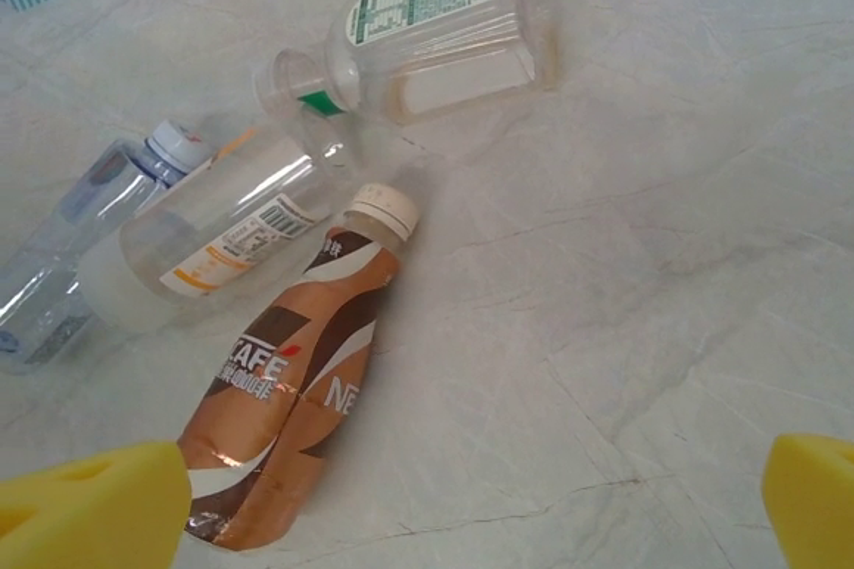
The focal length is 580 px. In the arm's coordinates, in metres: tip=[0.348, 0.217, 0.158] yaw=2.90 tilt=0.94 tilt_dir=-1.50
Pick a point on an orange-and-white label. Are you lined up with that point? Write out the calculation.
Orange-and-white label: pixel (276, 221)
Where the gripper would land if lowered vertically: (624, 489)
Offset right in the picture ≈ -0.148 m
Offset up in the picture ≈ 0.123 m
Picture right, in the arm's axes = (cos(yaw), sin(yaw)) = (cos(2.90), sin(2.90)) = (-0.971, 0.239)
Picture up, in the arm's axes = (-sin(yaw), cos(yaw)) = (-0.239, -0.971)
Move = offset right × picture right + offset up × picture up = -0.148 × (-0.971, 0.239) + 0.123 × (-0.239, -0.971) = (0.114, -0.155) m
New position = tip + move = (0.348, 0.217) + (0.114, -0.155) = (0.462, 0.062) m
Length of the move = √(0.114² + (-0.155)²) = 0.192 m
Lined up (within 0.02 m)? 0.192 ≥ 0.02, so no
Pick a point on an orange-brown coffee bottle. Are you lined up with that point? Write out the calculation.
Orange-brown coffee bottle: pixel (286, 386)
Where the gripper would land if lowered vertically: (624, 489)
Offset right in the picture ≈ -0.125 m
Offset up in the picture ≈ 0.040 m
Picture right, in the arm's axes = (cos(yaw), sin(yaw)) = (cos(2.90), sin(2.90)) = (-0.971, 0.239)
Picture up, in the arm's axes = (-sin(yaw), cos(yaw)) = (-0.239, -0.971)
Move = offset right × picture right + offset up × picture up = -0.125 × (-0.971, 0.239) + 0.040 × (-0.239, -0.971) = (0.112, -0.069) m
New position = tip + move = (0.348, 0.217) + (0.112, -0.069) = (0.460, 0.148) m
Length of the move = √(0.112² + (-0.069)²) = 0.132 m
Lined up (within 0.02 m)? 0.132 ≥ 0.02, so no
